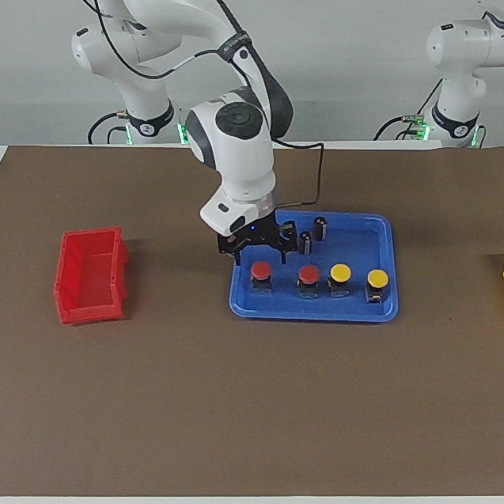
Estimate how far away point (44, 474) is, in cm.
79.4
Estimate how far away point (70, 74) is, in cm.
176.0
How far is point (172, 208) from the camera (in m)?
1.120
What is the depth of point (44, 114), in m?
1.904
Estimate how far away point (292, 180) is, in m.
1.178
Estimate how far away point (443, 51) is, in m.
1.123
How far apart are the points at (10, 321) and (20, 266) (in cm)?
12.9
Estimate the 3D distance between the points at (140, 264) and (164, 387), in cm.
27.9
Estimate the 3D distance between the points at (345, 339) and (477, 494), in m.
0.337
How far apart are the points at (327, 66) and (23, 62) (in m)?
1.073
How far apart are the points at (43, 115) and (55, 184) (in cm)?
94.4
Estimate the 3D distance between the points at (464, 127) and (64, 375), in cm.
111.0
